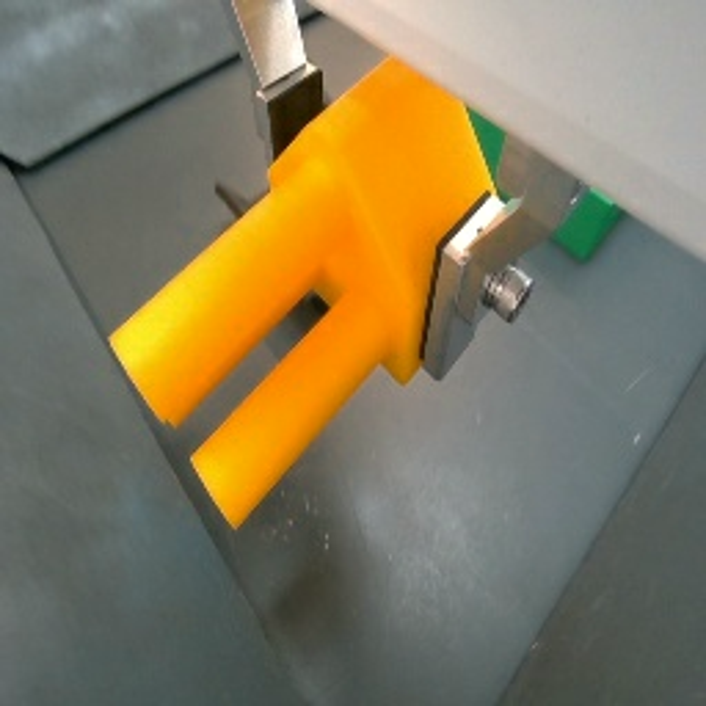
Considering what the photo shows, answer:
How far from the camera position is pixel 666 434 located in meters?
0.283

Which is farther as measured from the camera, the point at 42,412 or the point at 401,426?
the point at 401,426

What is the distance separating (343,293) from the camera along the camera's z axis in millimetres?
144

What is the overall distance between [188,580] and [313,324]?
0.531 ft

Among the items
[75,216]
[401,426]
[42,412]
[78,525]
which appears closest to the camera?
[78,525]

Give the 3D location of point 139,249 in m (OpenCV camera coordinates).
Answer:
(-0.176, -0.066, 0.366)

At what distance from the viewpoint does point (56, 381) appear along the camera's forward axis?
262 millimetres

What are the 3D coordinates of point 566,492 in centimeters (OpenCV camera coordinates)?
(14.3, 6.7, 27.5)

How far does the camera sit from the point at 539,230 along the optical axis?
0.102 meters

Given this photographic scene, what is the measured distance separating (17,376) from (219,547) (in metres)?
0.139

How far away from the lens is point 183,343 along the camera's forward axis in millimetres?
113

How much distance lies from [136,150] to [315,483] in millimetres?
320

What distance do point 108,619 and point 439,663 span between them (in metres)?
0.167

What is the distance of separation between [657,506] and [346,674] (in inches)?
7.61

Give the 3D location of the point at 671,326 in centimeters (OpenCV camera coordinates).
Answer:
(25.6, -1.5, 33.3)

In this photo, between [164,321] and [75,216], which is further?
[75,216]

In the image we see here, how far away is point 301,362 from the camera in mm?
134

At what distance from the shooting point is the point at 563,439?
0.957ft

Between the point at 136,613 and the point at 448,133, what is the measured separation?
0.665ft

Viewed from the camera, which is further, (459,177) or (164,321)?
(459,177)

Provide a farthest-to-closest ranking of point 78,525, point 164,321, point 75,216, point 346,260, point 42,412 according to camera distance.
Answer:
point 75,216 → point 42,412 → point 78,525 → point 346,260 → point 164,321

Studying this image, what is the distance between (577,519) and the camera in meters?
0.268

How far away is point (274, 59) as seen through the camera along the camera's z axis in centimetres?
14.7
